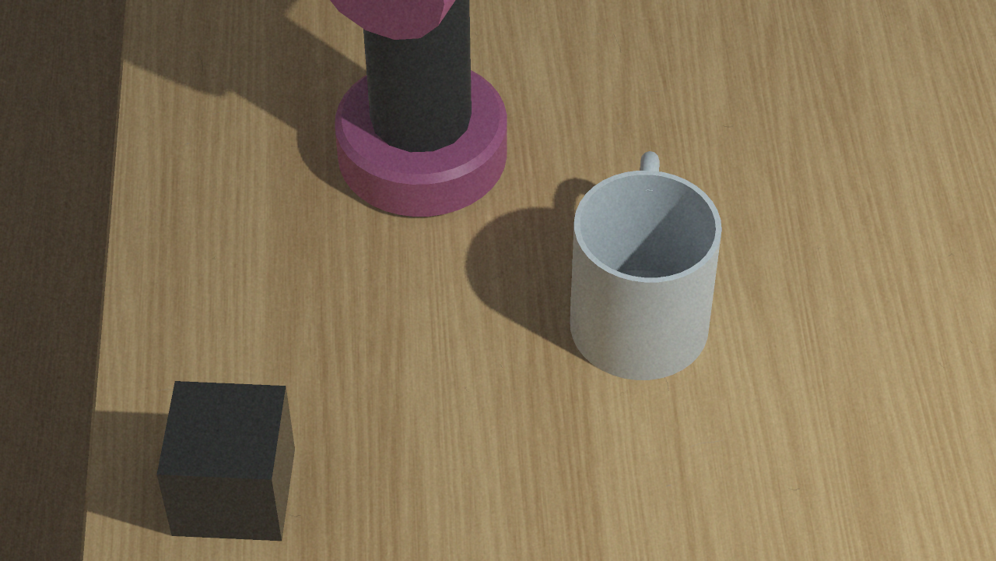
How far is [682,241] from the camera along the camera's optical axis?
41.93 inches

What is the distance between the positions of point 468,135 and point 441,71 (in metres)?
0.062

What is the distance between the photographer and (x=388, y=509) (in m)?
1.004

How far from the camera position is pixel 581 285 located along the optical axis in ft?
3.363

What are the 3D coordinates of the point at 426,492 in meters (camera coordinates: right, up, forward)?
(-0.036, -0.107, 1.011)

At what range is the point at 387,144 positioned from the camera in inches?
43.86

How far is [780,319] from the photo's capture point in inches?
42.52

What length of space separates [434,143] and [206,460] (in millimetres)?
244

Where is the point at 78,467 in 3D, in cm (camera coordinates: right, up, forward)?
(-40.4, -18.0, 192.4)

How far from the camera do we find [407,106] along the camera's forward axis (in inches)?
42.60

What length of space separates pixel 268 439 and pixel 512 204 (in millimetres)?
238

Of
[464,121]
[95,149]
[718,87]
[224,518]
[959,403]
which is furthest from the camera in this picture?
[95,149]

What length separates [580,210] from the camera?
1.021 meters

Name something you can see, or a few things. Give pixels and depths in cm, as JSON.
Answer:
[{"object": "cube", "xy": [226, 460], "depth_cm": 95.7}]

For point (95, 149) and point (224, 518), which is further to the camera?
point (95, 149)

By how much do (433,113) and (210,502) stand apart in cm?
25.4

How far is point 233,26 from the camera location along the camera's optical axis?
1.224m

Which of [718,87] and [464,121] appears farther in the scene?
[718,87]
